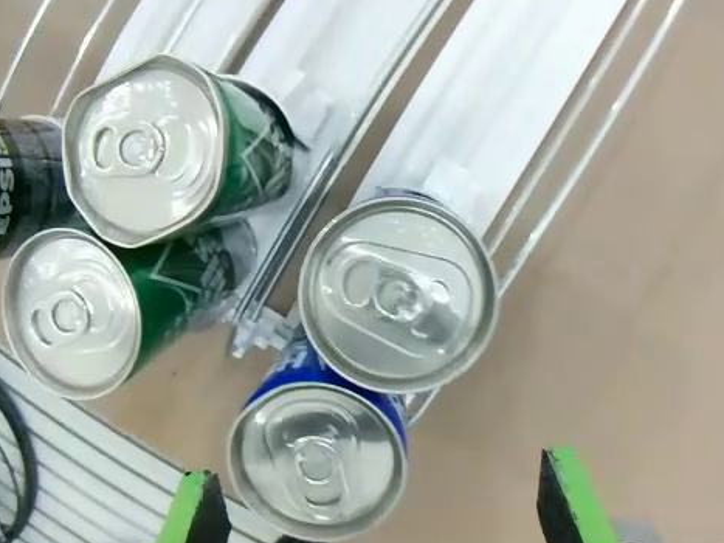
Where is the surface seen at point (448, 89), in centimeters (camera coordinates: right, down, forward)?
(4.1, -8.8, 26.1)

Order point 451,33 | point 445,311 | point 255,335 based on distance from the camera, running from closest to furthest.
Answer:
point 445,311
point 451,33
point 255,335

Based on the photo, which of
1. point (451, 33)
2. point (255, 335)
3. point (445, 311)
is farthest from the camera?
point (255, 335)

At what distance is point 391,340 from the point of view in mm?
142

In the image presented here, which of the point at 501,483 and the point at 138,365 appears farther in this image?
the point at 501,483

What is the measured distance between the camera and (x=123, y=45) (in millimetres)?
268

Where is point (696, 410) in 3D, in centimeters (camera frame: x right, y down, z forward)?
(19.7, 7.9, 28.4)

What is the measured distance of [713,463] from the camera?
0.288 m

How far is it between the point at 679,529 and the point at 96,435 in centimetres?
48.5

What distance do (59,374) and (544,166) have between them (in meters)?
0.233

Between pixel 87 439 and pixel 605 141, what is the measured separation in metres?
0.486

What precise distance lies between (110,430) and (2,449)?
0.471 feet

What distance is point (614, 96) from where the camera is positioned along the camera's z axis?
0.860 feet

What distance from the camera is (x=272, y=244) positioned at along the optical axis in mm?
276

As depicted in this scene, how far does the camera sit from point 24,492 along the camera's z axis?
0.477 metres

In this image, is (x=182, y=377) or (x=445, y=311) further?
(x=182, y=377)

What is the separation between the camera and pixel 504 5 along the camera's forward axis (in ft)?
0.830

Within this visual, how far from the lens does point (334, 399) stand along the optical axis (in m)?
0.147

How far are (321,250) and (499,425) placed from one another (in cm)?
19.3

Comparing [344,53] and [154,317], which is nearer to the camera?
[154,317]

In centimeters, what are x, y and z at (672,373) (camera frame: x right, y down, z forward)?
(17.5, 5.5, 28.1)

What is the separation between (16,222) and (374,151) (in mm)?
164

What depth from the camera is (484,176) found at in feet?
0.873
